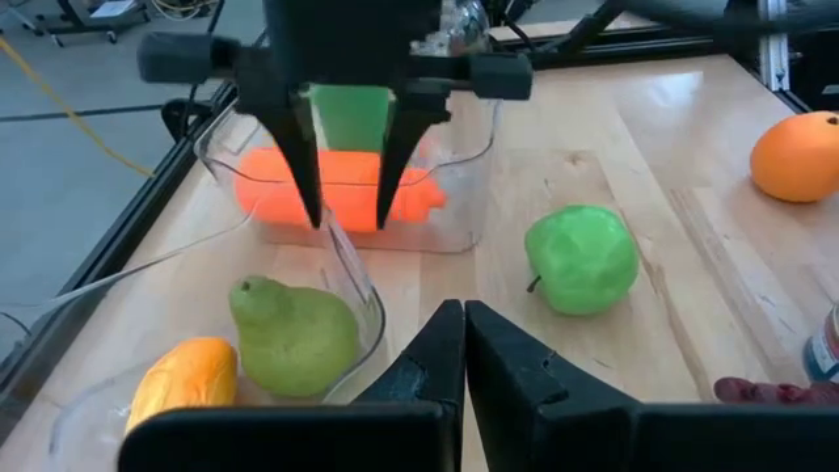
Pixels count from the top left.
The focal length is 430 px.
**Would the apple seen at [581, 249] go between two walls 3cm apart?**
No.

**What distance is the pear seen at [295, 320] from the camera at?**
28.5cm.

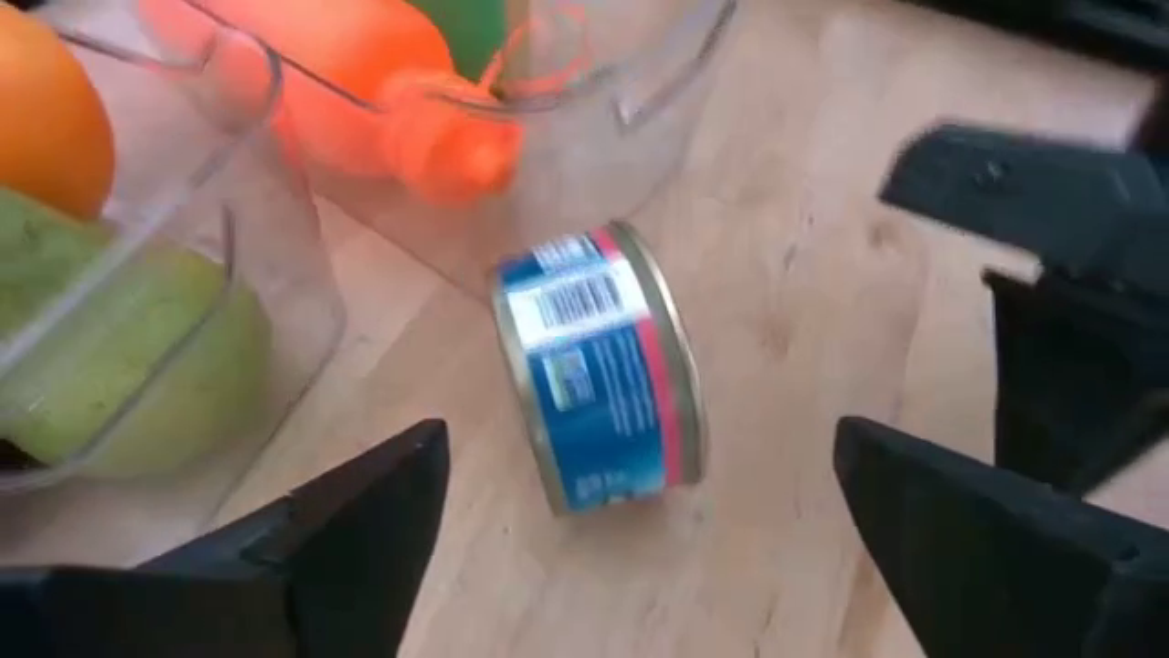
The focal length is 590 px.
**Would the labelled tin can go between two walls 2.1cm apart?**
No.

**What distance is the labelled tin can from the camera at?**
15.7cm.

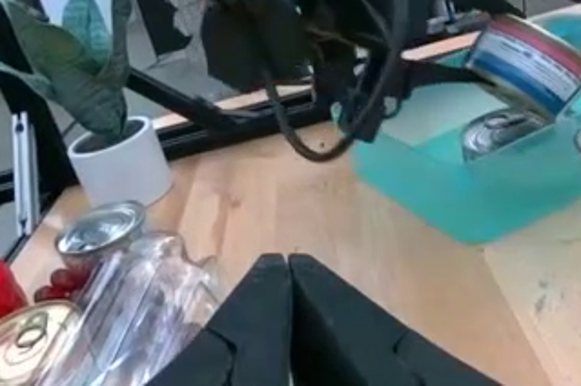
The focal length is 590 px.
**Would the can seen at [536, 71] go between two walls 10cm apart?**
Yes.

**What distance is the can seen at [536, 71] from the camera at?**
39.5cm.

